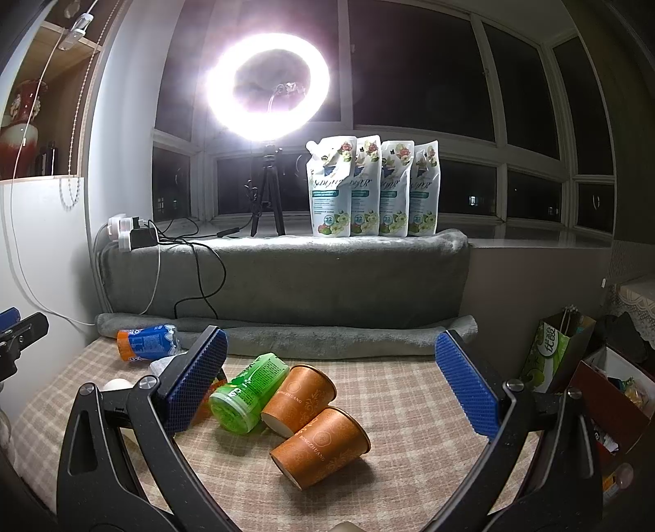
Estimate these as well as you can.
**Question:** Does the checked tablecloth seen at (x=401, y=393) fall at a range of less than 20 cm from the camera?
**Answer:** no

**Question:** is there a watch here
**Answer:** no

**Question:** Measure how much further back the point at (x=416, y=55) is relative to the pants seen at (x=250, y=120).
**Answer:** This photo doesn't show any pants.

